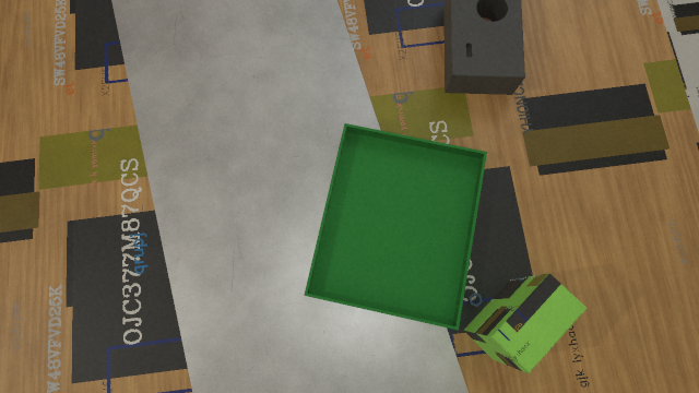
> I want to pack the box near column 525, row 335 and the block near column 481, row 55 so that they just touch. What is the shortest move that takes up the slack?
6.3 inches
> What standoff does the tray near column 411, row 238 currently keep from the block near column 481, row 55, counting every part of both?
2.1 inches
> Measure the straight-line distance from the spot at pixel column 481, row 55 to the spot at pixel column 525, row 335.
8.7 inches
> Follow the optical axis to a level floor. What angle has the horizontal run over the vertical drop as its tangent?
13°
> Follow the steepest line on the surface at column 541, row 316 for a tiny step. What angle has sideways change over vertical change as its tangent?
90°
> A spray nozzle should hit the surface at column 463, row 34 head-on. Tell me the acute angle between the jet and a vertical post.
0°
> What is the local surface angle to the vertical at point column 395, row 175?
90°
